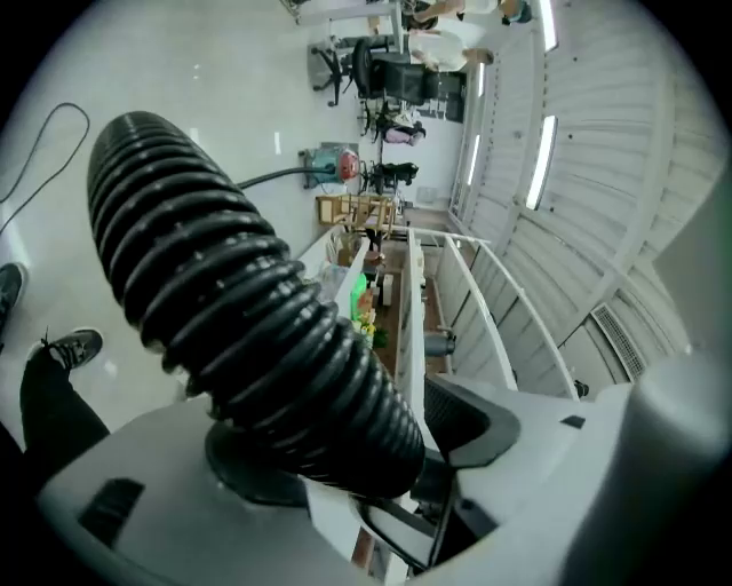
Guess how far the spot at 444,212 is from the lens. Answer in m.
5.650 m
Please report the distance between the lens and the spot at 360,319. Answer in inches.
48.8 in
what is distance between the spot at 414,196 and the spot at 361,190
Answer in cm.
321.3 cm
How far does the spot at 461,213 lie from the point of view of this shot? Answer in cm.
482.1 cm
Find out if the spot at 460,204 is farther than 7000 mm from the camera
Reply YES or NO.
NO
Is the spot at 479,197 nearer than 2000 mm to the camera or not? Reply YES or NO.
NO
